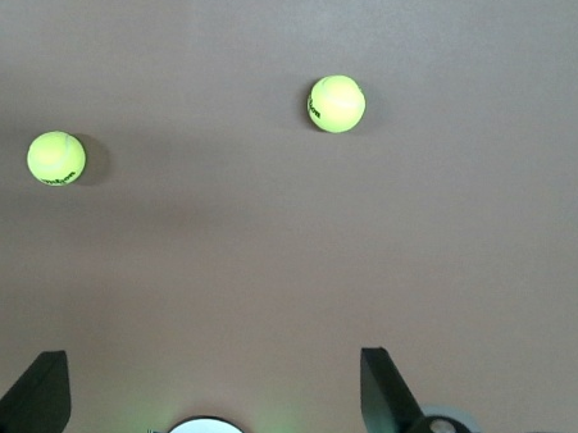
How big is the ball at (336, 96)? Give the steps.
Physical size ≈ 6.6 cm
Endpoints: (336, 76), (336, 132)
Size in pixels = 132 − 76 = 56 px
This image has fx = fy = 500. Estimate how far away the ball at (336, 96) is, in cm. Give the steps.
Depth = focal length × physical size / size in pixels = 500 × 6.6 / 56 = 58.9 cm
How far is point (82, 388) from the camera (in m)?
0.740
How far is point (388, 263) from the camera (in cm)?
68.1
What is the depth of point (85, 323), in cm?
71.4
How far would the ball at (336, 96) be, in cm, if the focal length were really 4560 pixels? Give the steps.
Depth = focal length × physical size / size in pixels = 4560 × 6.6 / 56 = 537.4 cm
